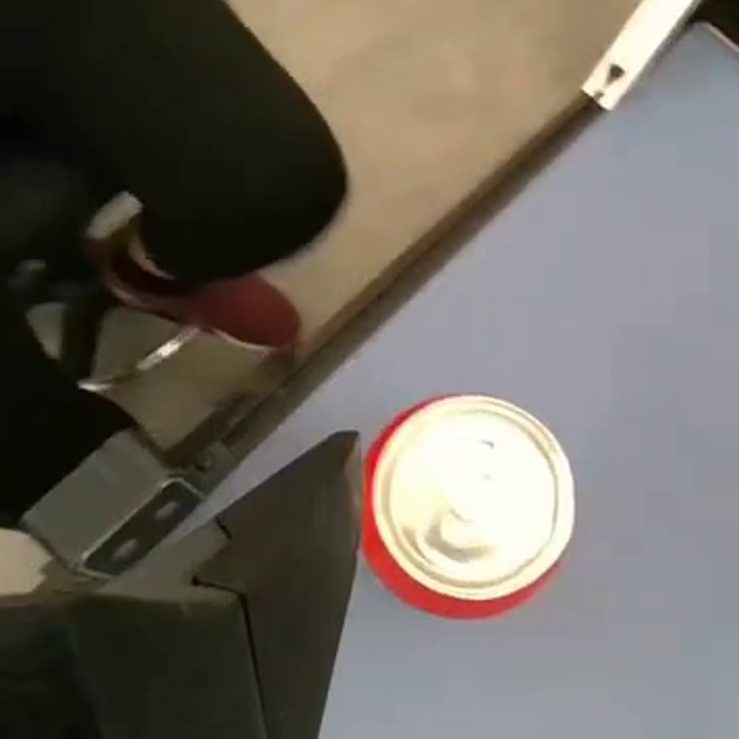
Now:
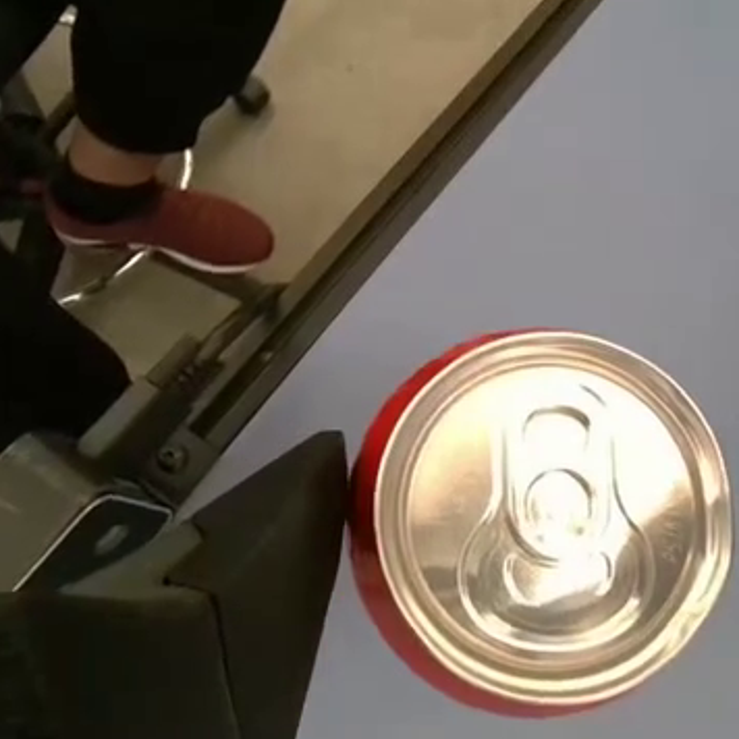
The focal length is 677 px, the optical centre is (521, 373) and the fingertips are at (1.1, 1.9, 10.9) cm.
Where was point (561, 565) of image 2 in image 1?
[476, 524]
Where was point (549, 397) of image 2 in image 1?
[480, 439]
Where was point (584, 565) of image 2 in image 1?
[490, 523]
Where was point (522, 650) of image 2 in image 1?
[452, 575]
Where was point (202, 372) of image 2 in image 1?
[236, 402]
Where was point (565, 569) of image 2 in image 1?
[478, 526]
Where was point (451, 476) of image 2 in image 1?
[414, 481]
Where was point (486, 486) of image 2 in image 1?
[434, 487]
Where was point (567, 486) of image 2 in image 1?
[481, 482]
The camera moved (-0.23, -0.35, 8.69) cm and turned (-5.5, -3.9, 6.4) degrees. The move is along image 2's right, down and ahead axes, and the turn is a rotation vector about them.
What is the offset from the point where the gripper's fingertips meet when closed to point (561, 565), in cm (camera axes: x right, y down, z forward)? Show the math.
Same point in image 1: (476, 524)
Lens distortion: small
With the camera's turn undone = (476, 524) rotated by (5.5, 3.9, -6.4) degrees = (536, 458)
Parallax in y = 458 − 565 = -107 px
Pixels from centre = 458 − 373 = 85 px
Depth = (focal length × move down − pixels from centre × move ahead) / parallax = (677 × (-0.35) − 85 × 8.69) / (-107) = (-236.95 − 738.65) / (-107) = -975.6 / (-107) = 9.1 cm
Right of the camera = (x − centre x) × depth / focal length = (561 − 521) × 9.1 / 677 = 0.5 cm
Down from the camera = (y − centre y) × depth / focal length = (565 − 373) × 9.1 / 677 = 2.6 cm
From the fingertips = (right, down, depth) − fingertips = (0.5, 2.6, 9.1) − (1.1, 1.9, 10.9) = (-0.6, 0.7, -1.8) cm
Would closing now pinch that exact spot? yes
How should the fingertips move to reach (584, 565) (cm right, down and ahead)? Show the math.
Same point in image 1: (490, 523)
Lens distortion: small
With the camera's turn undone = (490, 523) rotated by (5.5, 3.9, -6.4) degrees = (549, 456)
Parallax in y = 456 − 565 = -109 px
Pixels from centre = 456 − 373 = 83 px
Depth = (focal length × move down − pixels from centre × move ahead) / parallax = (677 × (-0.35) − 83 × 8.69) / (-109) = (-236.95 − 721.27) / (-109) = -958.22 / (-109) = 8.8 cm
Right of the camera = (x − centre x) × depth / focal length = (584 − 521) × 8.8 / 677 = 0.8 cm
Down from the camera = (y − centre y) × depth / focal length = (565 − 373) × 8.8 / 677 = 2.5 cm
From the fingertips = (right, down, depth) − fingertips = (0.8, 2.5, 8.8) − (1.1, 1.9, 10.9) = (-0.3, 0.6, -2.1) cm
Would closing now pinch that exact spot? yes
